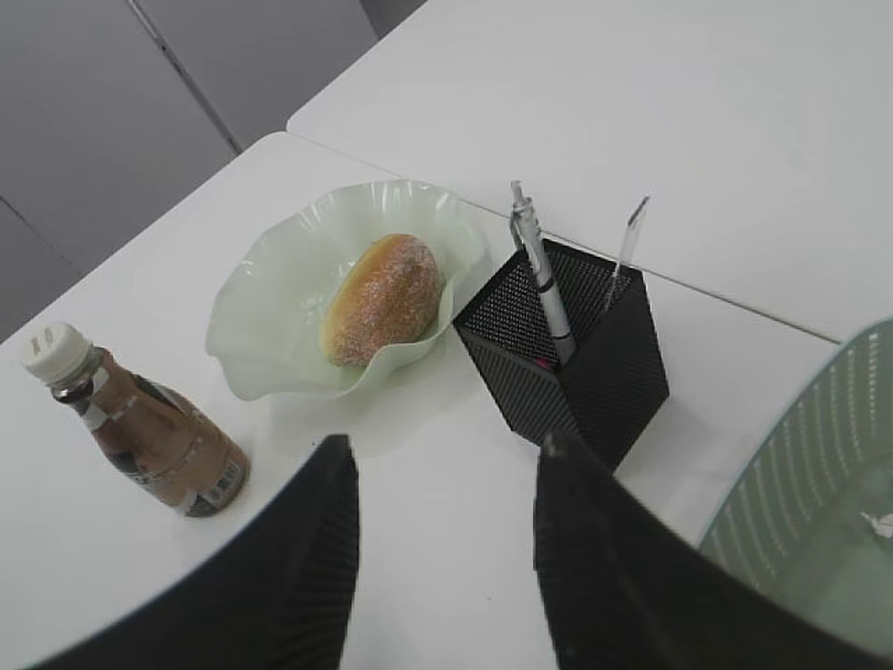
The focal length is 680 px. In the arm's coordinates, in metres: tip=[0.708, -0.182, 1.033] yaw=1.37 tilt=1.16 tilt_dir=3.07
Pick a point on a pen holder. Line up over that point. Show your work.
Pen holder: at (609, 390)
Spot straight below the gripper: below the picture
Gap right in the picture: about 0.033 m
Gap up in the picture: about 0.136 m
Picture right, in the arm's axes = (cos(yaw), sin(yaw)) = (cos(1.37), sin(1.37)) = (0.199, 0.980)
Picture up, in the arm's axes = (-sin(yaw), cos(yaw)) = (-0.980, 0.199)
Move = gap right * picture right + gap up * picture up = 0.033 * (0.199, 0.980) + 0.136 * (-0.980, 0.199) = (-0.127, 0.059) m
Target = tip + move = (0.708, -0.182) + (-0.127, 0.059) = (0.581, -0.123) m
Distance to move = sqrt((-0.127)^2 + 0.059^2) = 0.140 m
Lined up before moving (within 0.02 m)? 0.140 >= 0.02, so no
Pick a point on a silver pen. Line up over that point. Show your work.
Silver pen: at (525, 226)
Spot straight below the gripper: below the picture
Gap right in the picture: about 0.007 m
Gap up in the picture: about 0.210 m
Picture right, in the arm's axes = (cos(yaw), sin(yaw)) = (cos(1.37), sin(1.37)) = (0.199, 0.980)
Picture up, in the arm's axes = (-sin(yaw), cos(yaw)) = (-0.980, 0.199)
Move = gap right * picture right + gap up * picture up = 0.007 * (0.199, 0.980) + 0.210 * (-0.980, 0.199) = (-0.204, 0.049) m
Target = tip + move = (0.708, -0.182) + (-0.204, 0.049) = (0.504, -0.133) m
Distance to move = sqrt((-0.204)^2 + 0.049^2) = 0.210 m
Lined up before moving (within 0.02 m)? 0.210 >= 0.02, so no
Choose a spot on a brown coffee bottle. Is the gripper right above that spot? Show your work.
Brown coffee bottle: at (147, 429)
Spot straight below the gripper: below the picture
Gap right in the picture: about -0.238 m
Gap up in the picture: about 0.161 m
Picture right, in the arm's axes = (cos(yaw), sin(yaw)) = (cos(1.37), sin(1.37)) = (0.199, 0.980)
Picture up, in the arm's axes = (-sin(yaw), cos(yaw)) = (-0.980, 0.199)
Move = gap right * picture right + gap up * picture up = -0.238 * (0.199, 0.980) + 0.161 * (-0.980, 0.199) = (-0.205, -0.201) m
Target = tip + move = (0.708, -0.182) + (-0.205, -0.201) = (0.503, -0.383) m
Distance to move = sqrt((-0.205)^2 + (-0.201)^2) = 0.287 m
Lined up (within 0.02 m)? 0.287 >= 0.02, so no
